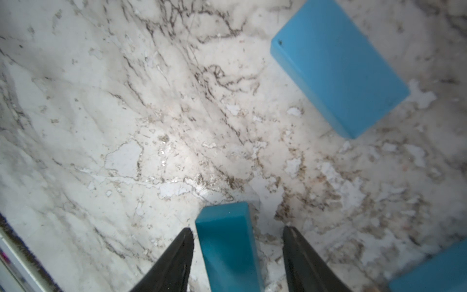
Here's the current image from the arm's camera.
The range from the camera to the teal rectangular block @ [227, 248] is 90 mm.
The off-center distance of the teal rectangular block @ [227, 248] from the gripper centerline is 4 mm to the left.
